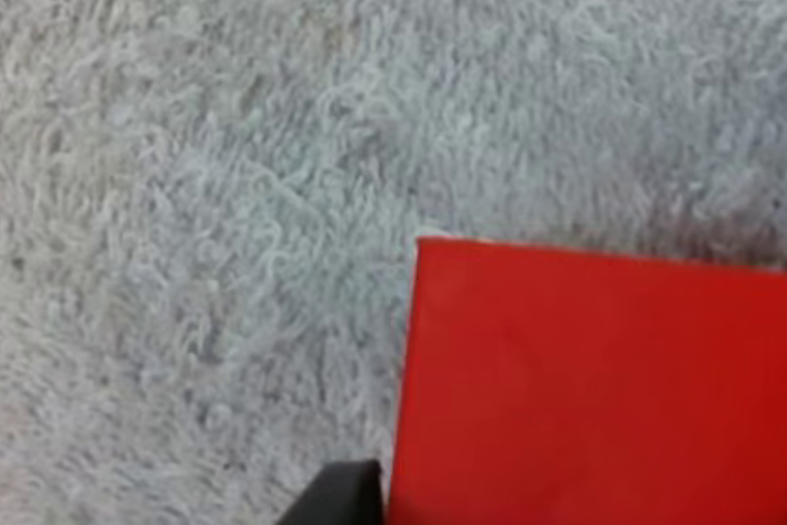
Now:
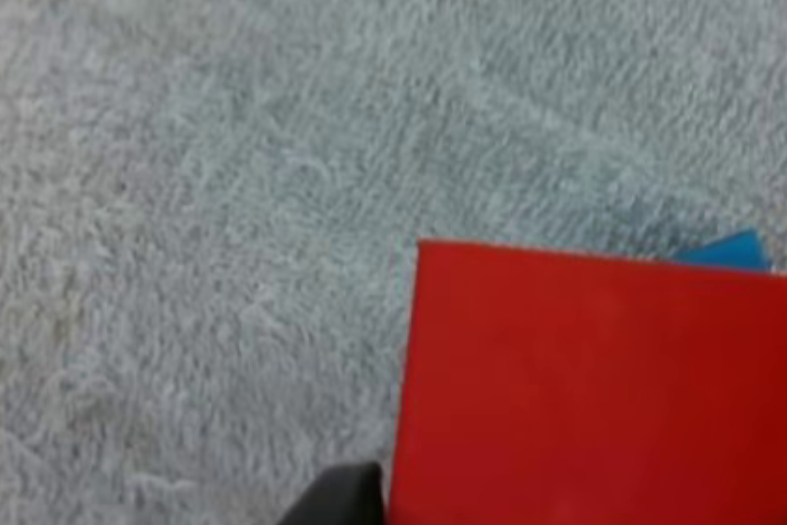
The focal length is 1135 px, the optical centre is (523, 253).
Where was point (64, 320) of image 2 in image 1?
[335, 27]
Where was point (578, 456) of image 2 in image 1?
moved
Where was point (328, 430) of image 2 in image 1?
[673, 183]
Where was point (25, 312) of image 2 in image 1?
[287, 17]
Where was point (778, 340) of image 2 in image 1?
moved
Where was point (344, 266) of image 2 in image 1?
out of view
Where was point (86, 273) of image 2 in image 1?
out of view
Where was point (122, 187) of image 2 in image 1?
out of view
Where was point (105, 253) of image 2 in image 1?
out of view
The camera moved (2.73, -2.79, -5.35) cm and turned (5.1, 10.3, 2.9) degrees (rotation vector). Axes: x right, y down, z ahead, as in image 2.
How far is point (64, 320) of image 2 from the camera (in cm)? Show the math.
Match in image 1: (335, 27)
Lens distortion: small
Without the rotation = (335, 27) rotated by (-5.1, -10.3, -2.9) degrees = (111, 138)
Shift in y = 138 - 320 = -182 px
Pixels from centre = 138 - 253 = -115 px
Depth = (focal length * move down - pixels from centre * move ahead) / shift = (1135 * (-2.79) - (-115) * (-5.35)) / (-182) = (-3166.65 - 615.25) / (-182) = -3781.9 / (-182) = 20.8 cm
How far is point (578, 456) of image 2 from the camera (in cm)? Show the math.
Match in image 1: it moved, so can't triangulate
Estimated depth ≈ 11.3 cm
